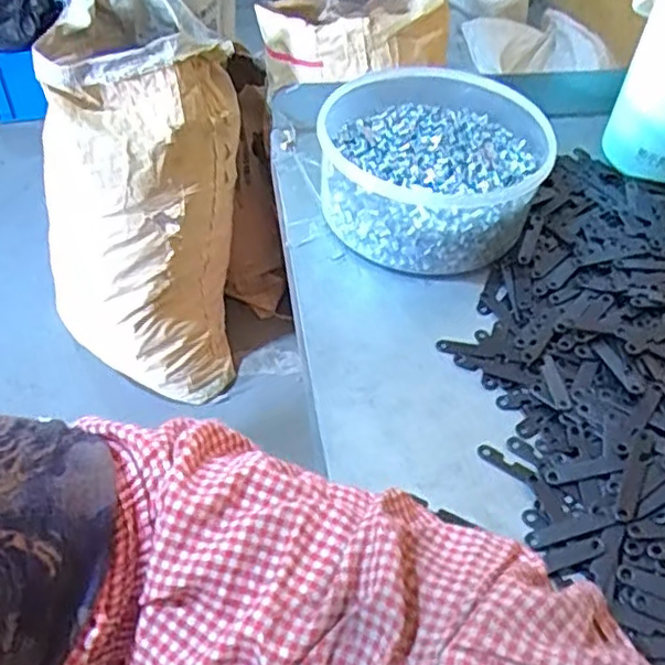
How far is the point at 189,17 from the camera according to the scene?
4.410ft

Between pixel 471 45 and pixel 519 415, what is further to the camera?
pixel 471 45

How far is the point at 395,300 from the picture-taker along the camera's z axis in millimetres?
464

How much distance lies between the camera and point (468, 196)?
454 millimetres

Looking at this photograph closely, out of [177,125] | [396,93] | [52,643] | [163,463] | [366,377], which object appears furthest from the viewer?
[177,125]

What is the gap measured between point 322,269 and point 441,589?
258mm

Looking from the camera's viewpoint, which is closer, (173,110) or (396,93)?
(396,93)

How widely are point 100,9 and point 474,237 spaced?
3.855 feet

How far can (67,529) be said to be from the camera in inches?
9.72

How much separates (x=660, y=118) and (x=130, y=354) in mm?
1039

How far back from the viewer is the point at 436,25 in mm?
1220

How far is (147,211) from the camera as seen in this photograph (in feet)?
3.88

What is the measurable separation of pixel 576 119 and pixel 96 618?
0.52m

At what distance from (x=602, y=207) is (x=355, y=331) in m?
0.21

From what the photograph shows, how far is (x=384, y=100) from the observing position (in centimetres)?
52.2

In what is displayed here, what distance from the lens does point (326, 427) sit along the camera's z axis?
39.8cm

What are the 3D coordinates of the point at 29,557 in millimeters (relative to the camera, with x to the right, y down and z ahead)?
(-99, 74, 236)

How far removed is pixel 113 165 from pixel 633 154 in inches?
32.14

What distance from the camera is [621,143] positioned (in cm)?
54.8

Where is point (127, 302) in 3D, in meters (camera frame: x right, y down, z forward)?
(-0.365, -0.053, 1.277)

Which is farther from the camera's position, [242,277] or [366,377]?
[242,277]

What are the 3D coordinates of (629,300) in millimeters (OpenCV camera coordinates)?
(177, -19, 442)

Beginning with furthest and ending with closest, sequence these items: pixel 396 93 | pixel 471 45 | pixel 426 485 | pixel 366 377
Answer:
1. pixel 471 45
2. pixel 396 93
3. pixel 366 377
4. pixel 426 485
